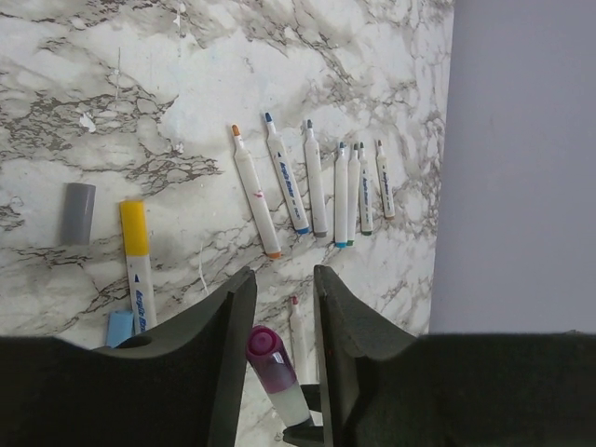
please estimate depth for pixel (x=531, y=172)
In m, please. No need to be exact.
0.64 metres.
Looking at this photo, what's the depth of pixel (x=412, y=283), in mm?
624 millimetres.
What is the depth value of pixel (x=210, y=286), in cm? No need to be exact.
26 centimetres.
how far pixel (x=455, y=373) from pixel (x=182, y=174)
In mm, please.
225 millimetres.
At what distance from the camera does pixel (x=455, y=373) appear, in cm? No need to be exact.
3 centimetres.
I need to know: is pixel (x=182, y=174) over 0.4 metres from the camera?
No.
